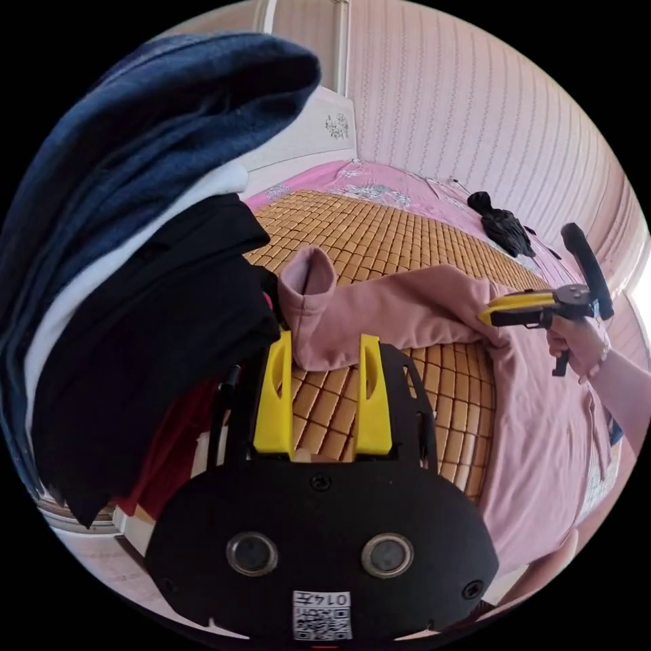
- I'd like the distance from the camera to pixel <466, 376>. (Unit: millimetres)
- About 243 mm
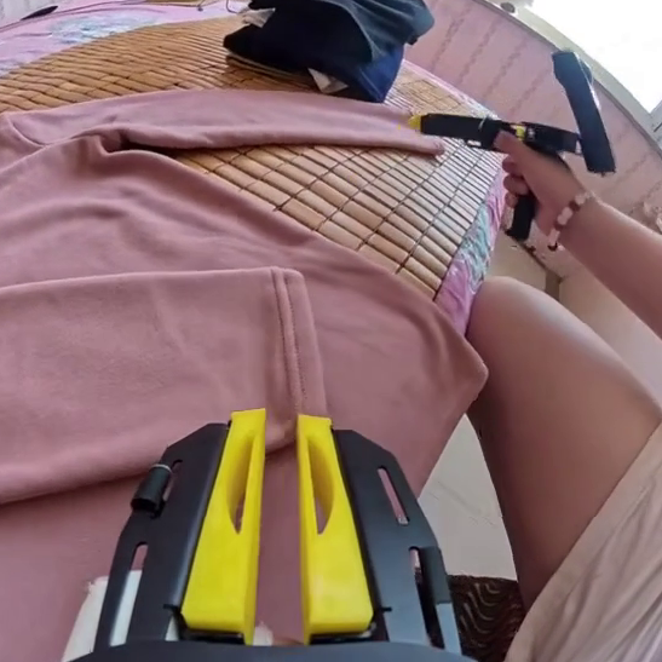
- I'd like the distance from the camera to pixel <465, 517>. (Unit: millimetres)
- About 895 mm
